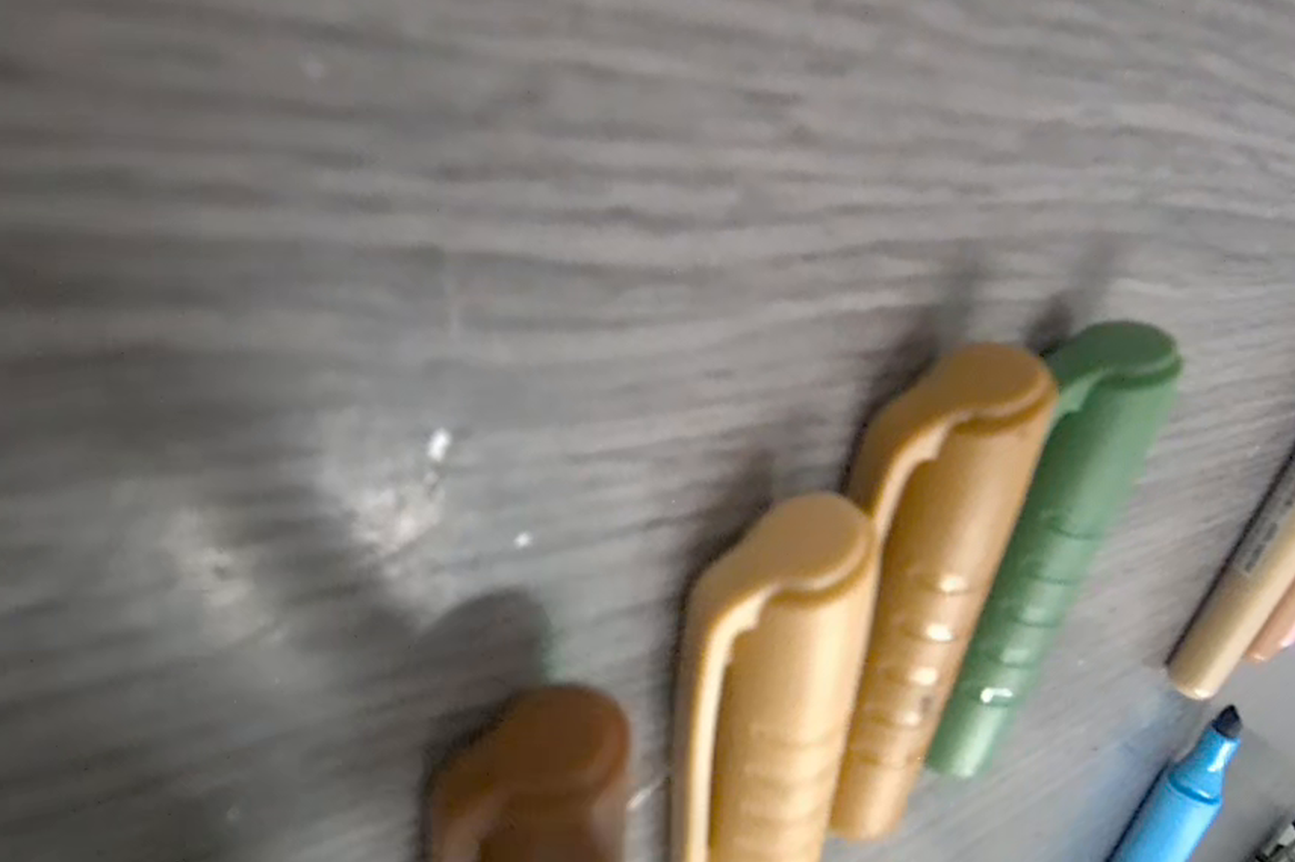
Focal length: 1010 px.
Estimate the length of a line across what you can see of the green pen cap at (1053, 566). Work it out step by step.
True size ≈ 5.2 cm
Endpoints: (1005, 729), (1127, 322)
Size in pixels = √((1127 - 1005)² + (729 - 322)²) = 425 px
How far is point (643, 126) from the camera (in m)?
0.066
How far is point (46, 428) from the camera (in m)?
0.052
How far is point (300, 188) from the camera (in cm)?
5.4
